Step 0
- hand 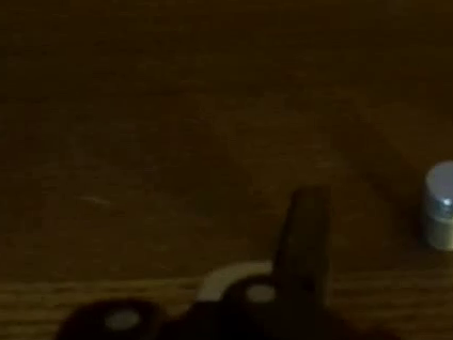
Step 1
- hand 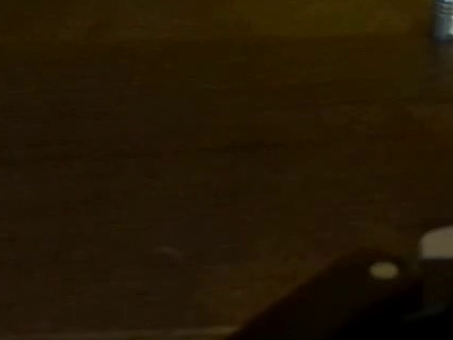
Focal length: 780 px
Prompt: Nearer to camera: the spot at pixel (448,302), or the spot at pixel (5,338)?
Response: spot at pixel (448,302)

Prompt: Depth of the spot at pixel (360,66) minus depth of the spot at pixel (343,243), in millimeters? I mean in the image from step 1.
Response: 69

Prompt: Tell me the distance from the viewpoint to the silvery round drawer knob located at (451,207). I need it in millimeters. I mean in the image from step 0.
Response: 157

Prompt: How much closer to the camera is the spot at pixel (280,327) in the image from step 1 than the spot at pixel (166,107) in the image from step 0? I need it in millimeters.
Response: 100

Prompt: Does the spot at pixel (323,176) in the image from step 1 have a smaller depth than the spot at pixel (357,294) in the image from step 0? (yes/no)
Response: no

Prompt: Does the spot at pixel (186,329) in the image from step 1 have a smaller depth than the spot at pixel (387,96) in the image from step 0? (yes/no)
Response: yes

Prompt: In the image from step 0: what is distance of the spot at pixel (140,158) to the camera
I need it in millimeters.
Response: 196

